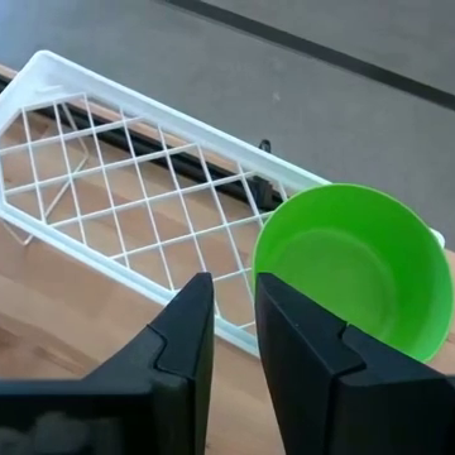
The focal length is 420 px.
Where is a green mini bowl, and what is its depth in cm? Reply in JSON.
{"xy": [348, 245], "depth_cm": 28.0}
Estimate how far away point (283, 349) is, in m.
0.08
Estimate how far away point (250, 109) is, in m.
1.50
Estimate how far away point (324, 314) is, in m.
0.08
